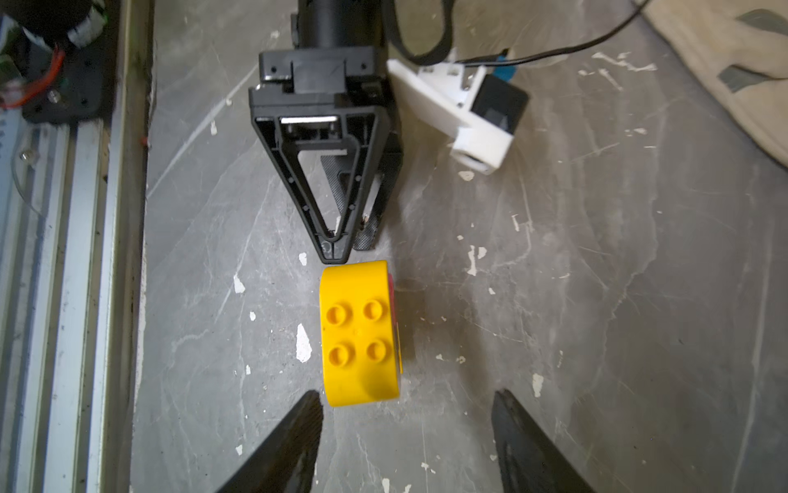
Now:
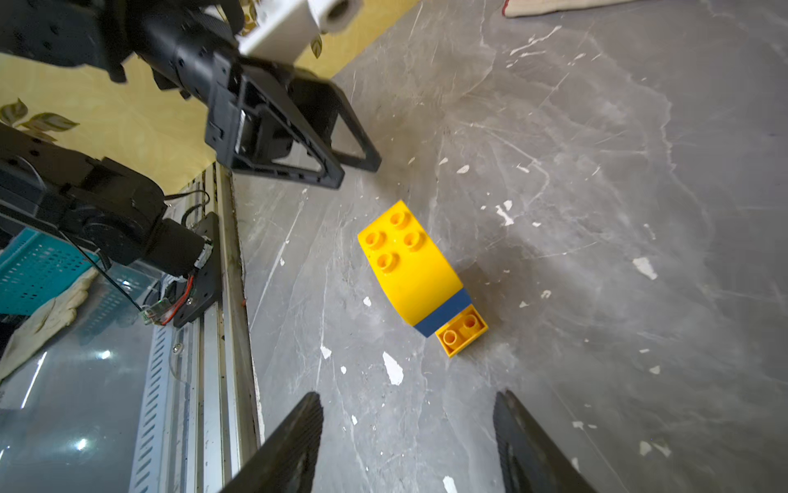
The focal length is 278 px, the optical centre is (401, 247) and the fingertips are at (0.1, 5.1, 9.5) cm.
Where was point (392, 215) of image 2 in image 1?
[369, 301]
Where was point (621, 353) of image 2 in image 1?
[481, 435]
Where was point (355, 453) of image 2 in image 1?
[239, 399]
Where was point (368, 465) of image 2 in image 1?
[248, 414]
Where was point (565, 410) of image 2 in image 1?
[422, 452]
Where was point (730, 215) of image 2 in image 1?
[611, 382]
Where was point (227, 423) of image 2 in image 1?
[96, 295]
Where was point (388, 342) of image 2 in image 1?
[308, 317]
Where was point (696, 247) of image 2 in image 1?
[576, 392]
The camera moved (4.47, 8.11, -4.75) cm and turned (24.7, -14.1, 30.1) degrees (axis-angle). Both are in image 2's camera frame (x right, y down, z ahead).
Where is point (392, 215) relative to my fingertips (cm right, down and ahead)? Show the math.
Match in image 1: (369, 301)
Lens distortion: small
Without the rotation = (369, 301) rotated by (-24.7, 14.1, -30.1) degrees = (511, 435)
Shift in y = 435 - 215 = 220 px
Pixels from centre = 435 - 247 = 188 px
Depth = (focal length * move down - pixels from centre * move ahead) / shift = (278 * 8.11 - 188 * (-4.75)) / 220 = (2254.58 - (-893)) / 220 = 3147.58 / 220 = 14.3 cm
Right of the camera: about -0.5 cm
Down from the camera: about -1.5 cm
Offset = (right, down, depth) - fingertips = (-0.5, -1.5, 14.3) - (0.1, 5.1, 9.5) = (-0.6, -6.6, 4.8) cm
Is that point where the fingertips would close? no
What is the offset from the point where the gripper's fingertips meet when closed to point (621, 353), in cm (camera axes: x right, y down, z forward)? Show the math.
Match in image 1: (481, 435)
Lens distortion: small
Without the rotation = (481, 435) rotated by (-24.7, 14.1, -30.1) degrees = (847, 611)
Shift in y = 611 - 353 = 258 px
Pixels from centre = 611 - 247 = 364 px
Depth = (focal length * move down - pixels from centre * move ahead) / shift = (278 * 8.11 - 364 * (-4.75)) / 258 = (2254.58 - (-1729)) / 258 = 3983.58 / 258 = 15.4 cm
Right of the camera: about 12.2 cm
Down from the camera: about 5.5 cm
Offset = (right, down, depth) - fingertips = (12.2, 5.5, 15.4) - (0.1, 5.1, 9.5) = (12.1, 0.4, 5.9) cm
Is that point where the fingertips would close? no
